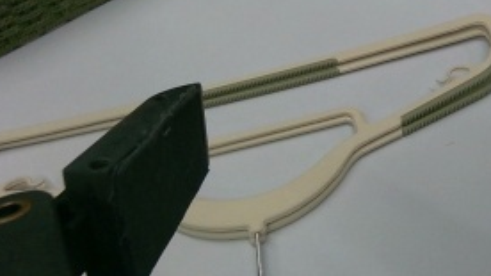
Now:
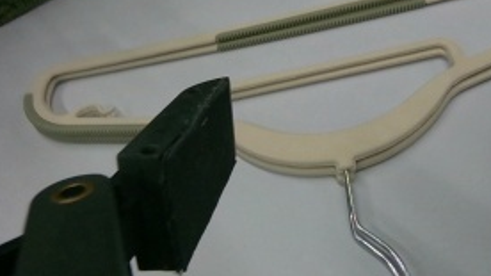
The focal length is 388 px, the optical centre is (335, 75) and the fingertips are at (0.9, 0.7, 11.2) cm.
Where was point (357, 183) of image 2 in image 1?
[267, 244]
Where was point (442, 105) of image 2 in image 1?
[344, 170]
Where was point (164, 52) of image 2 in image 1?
[98, 121]
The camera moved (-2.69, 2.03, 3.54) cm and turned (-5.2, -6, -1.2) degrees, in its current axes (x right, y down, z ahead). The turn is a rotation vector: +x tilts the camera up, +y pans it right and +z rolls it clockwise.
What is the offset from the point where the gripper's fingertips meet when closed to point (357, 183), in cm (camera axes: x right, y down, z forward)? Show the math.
In image 1: (267, 244)
Lens distortion: small
With the camera's turn undone = (267, 244) rotated by (5.2, 6, 1.2) degrees = (307, 201)
Disparity in x = 307 − 357 = -50 px
Pixels from centre = 307 − 335 = -28 px
Depth = (focal length × move right − pixels from centre × move ahead) ÷ disparity = (388 × (-2.69) − (-28) × 3.54) ÷ (-50) = (-1043.72 − (-99.12)) ÷ (-50) = -944.6 ÷ (-50) = 18.9 cm
Right of the camera = (x − centre x) × depth ÷ focal length = (357 − 335) × 18.9 ÷ 388 = 1.1 cm
Down from the camera = (y − centre y) × depth ÷ focal length = (183 − 75) × 18.9 ÷ 388 = 5.3 cm
From the fingertips = (right, down, depth) − fingertips = (1.1, 5.3, 18.9) − (0.9, 0.7, 11.2) = (0.2, 4.6, 7.7) cm
Between the fingers? no
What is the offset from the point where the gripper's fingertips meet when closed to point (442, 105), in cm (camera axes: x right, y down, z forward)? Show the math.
In image 1: (344, 170)
Lens distortion: small
With the camera's turn undone = (344, 170) rotated by (5.2, 6, 1.2) degrees = (383, 135)
Disparity in x = 383 − 442 = -59 px
Pixels from centre = 383 − 335 = 48 px
Depth = (focal length × move right − pixels from centre × move ahead) ÷ disparity = (388 × (-2.69) − 48 × 3.54) ÷ (-59) = (-1043.72 − 169.92) ÷ (-59) = -1213.64 ÷ (-59) = 20.6 cm
Right of the camera = (x − centre x) × depth ÷ focal length = (442 − 335) × 20.6 ÷ 388 = 5.7 cm
Down from the camera = (y − centre y) × depth ÷ focal length = (105 − 75) × 20.6 ÷ 388 = 1.6 cm
From the fingertips = (right, down, depth) − fingertips = (5.7, 1.6, 20.6) − (0.9, 0.7, 11.2) = (4.8, 0.9, 9.4) cm
Between the fingers? no
